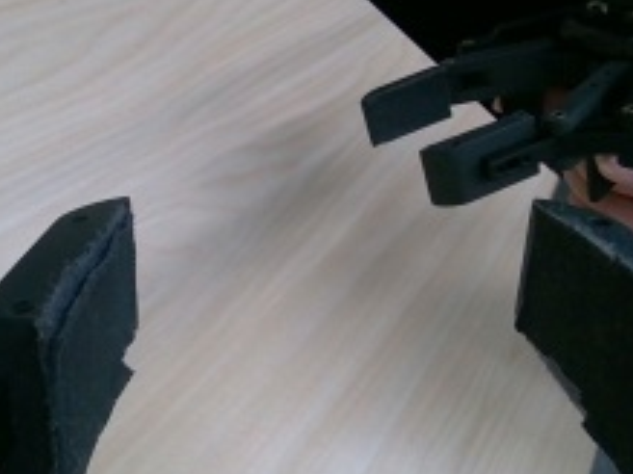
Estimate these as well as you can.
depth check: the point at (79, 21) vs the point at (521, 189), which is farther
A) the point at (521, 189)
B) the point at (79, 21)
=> A
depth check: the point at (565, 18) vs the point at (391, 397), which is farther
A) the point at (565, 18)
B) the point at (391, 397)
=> B
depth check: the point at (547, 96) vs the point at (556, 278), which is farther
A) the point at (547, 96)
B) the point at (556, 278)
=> A
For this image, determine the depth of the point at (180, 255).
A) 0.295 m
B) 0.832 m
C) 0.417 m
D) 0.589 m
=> A
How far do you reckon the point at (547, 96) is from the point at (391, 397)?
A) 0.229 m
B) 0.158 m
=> B
